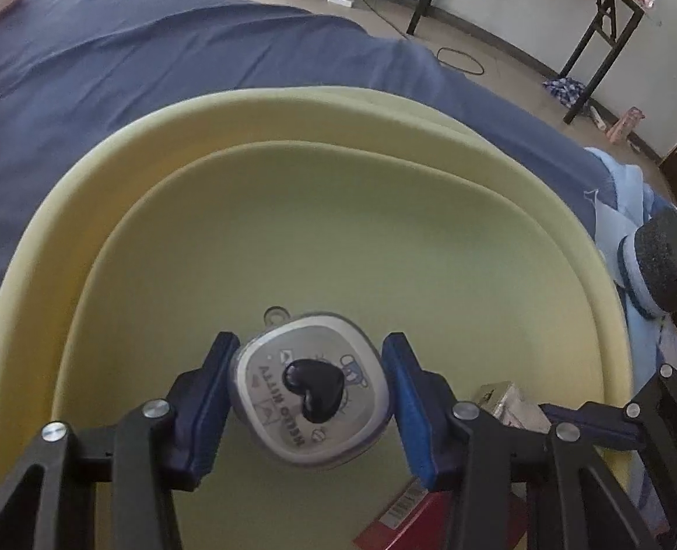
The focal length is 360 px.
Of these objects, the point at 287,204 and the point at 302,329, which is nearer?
the point at 302,329

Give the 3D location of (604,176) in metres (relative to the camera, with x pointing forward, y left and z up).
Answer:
(0.214, -0.209, 0.071)

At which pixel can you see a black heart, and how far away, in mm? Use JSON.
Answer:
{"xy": [312, 385], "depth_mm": 78}

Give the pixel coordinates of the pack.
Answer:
[400, 532]

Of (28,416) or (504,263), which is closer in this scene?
(28,416)

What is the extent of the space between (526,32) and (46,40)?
1.841 meters

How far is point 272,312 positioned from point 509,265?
0.100 metres

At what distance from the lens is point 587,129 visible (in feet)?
4.123

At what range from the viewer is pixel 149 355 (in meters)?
0.096

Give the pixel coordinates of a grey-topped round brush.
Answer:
[663,264]

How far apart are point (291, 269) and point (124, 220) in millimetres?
57

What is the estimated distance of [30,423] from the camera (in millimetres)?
61

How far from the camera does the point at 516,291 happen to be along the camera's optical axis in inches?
5.58

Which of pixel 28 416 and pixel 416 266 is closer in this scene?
pixel 28 416

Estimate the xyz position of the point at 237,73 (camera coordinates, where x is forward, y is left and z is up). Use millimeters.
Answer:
(162, 52, 105)

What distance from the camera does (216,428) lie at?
7.8 cm

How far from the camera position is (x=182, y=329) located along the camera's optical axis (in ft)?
0.339

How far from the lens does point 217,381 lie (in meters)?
0.083

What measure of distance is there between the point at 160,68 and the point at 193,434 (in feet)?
0.583

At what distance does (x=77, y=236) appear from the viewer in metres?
0.081

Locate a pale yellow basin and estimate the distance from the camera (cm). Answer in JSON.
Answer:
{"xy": [39, 275], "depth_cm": 7.0}
